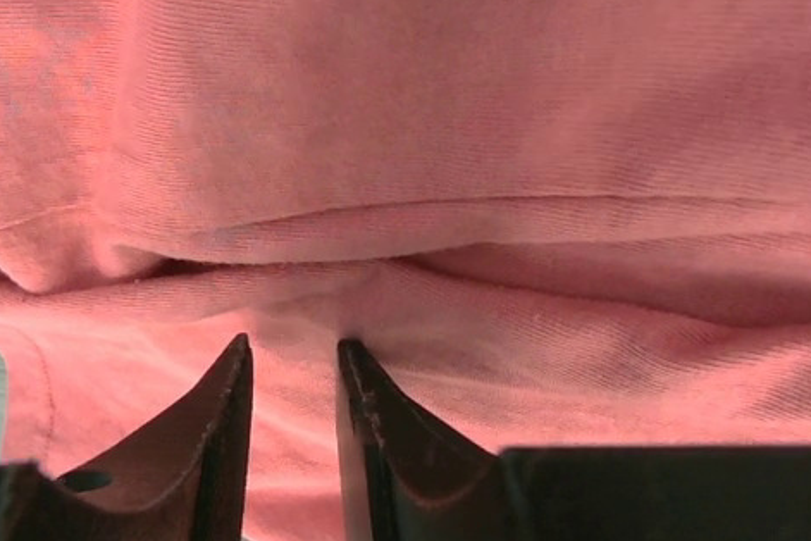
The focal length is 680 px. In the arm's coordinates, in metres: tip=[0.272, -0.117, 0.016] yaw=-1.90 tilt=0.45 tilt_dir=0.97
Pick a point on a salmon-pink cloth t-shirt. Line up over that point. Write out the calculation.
Salmon-pink cloth t-shirt: pixel (450, 59)
Going straight down, the gripper lands at: (300, 347)
Offset right in the image: about 0.024 m
Offset up in the image: about 0.075 m
Image right, in the arm's axes = (cos(yaw), sin(yaw)) = (cos(-1.90), sin(-1.90)) = (-0.323, -0.946)
Image up, in the arm's axes = (-sin(yaw), cos(yaw)) = (0.946, -0.323)
Move = offset right * image right + offset up * image up = 0.024 * (-0.323, -0.946) + 0.075 * (0.946, -0.323) = (0.063, -0.047) m
Goal = tip + move = (0.272, -0.117) + (0.063, -0.047) = (0.335, -0.164) m
Distance to move = sqrt(0.063^2 + (-0.047)^2) = 0.079 m
Lined up before the move (within 0.02 m)? 0.079 >= 0.02, so no
